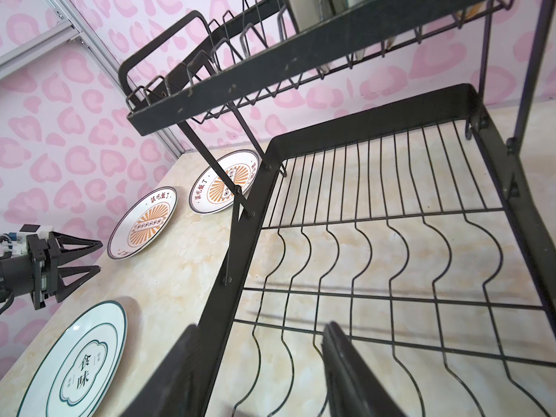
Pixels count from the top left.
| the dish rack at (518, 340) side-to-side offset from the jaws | 7.9 inches right |
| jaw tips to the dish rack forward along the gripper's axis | 2.3 inches |
